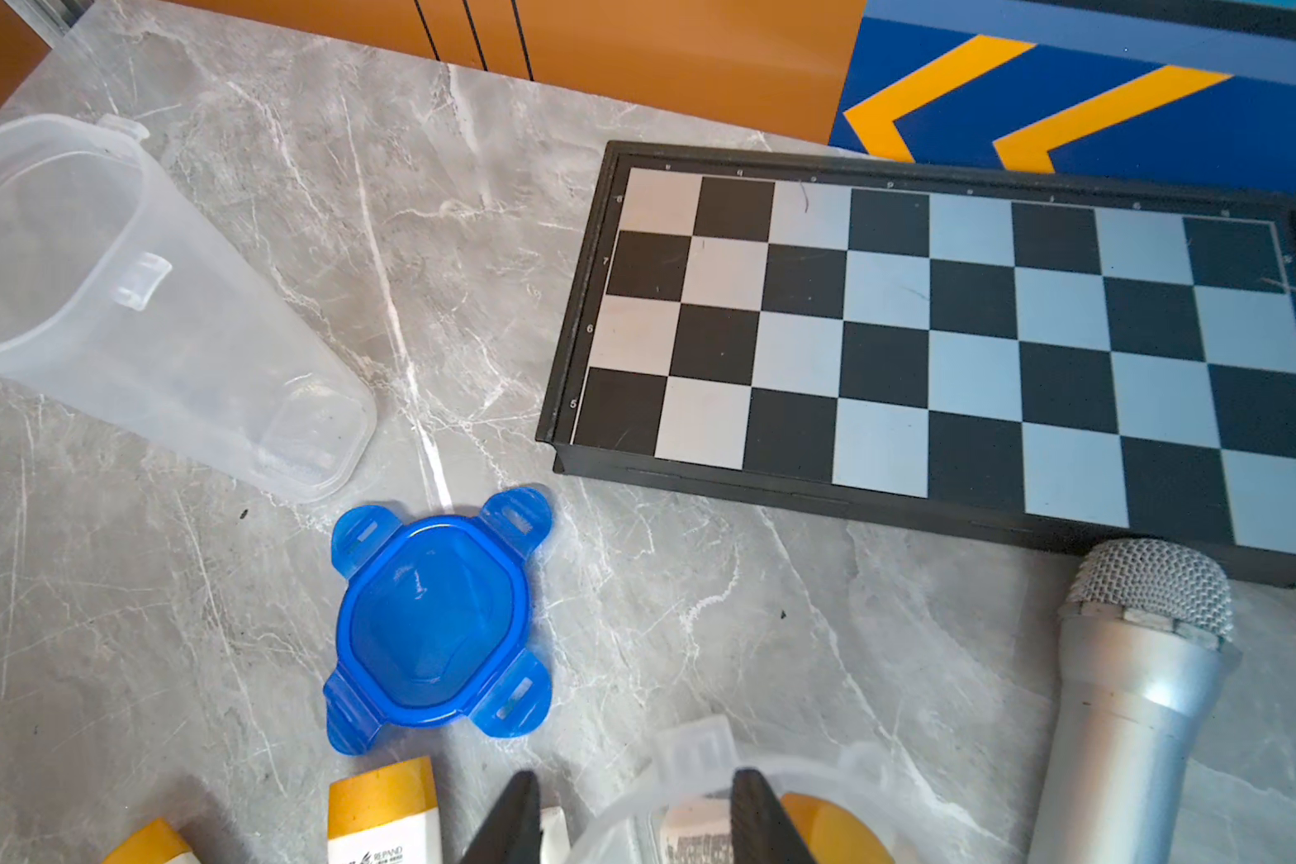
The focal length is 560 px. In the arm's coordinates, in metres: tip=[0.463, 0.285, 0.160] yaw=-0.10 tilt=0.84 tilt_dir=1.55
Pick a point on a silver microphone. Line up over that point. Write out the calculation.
Silver microphone: at (1122, 730)
Going straight down, the gripper lands at: (666, 751)
Offset right in the picture ≈ 0.155 m
Offset up in the picture ≈ 0.010 m
Picture right, in the arm's axes = (cos(yaw), sin(yaw)) = (cos(-0.10), sin(-0.10)) = (0.995, -0.100)
Picture up, in the arm's axes = (-sin(yaw), cos(yaw)) = (0.100, 0.995)
Move = offset right × picture right + offset up × picture up = 0.155 × (0.995, -0.100) + 0.010 × (0.100, 0.995) = (0.155, -0.006) m
Goal = tip + move = (0.463, 0.285) + (0.155, -0.006) = (0.618, 0.279) m
Distance to move = √(0.155² + (-0.006)²) = 0.155 m
Lined up to begin with (within 0.02 m)? 0.155 ≥ 0.02, so no
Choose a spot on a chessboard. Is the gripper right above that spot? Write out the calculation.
Chessboard: at (975, 344)
Going straight down, the gripper lands at: (666, 751)
Offset right in the picture ≈ 0.133 m
Offset up in the picture ≈ 0.150 m
Picture right, in the arm's axes = (cos(yaw), sin(yaw)) = (cos(-0.10), sin(-0.10)) = (0.995, -0.100)
Picture up, in the arm's axes = (-sin(yaw), cos(yaw)) = (0.100, 0.995)
Move = offset right × picture right + offset up × picture up = 0.133 × (0.995, -0.100) + 0.150 × (0.100, 0.995) = (0.147, 0.136) m
Goal = tip + move = (0.463, 0.285) + (0.147, 0.136) = (0.610, 0.421) m
Distance to move = √(0.147² + 0.136²) = 0.200 m
Lined up (within 0.02 m)? 0.200 ≥ 0.02, so no
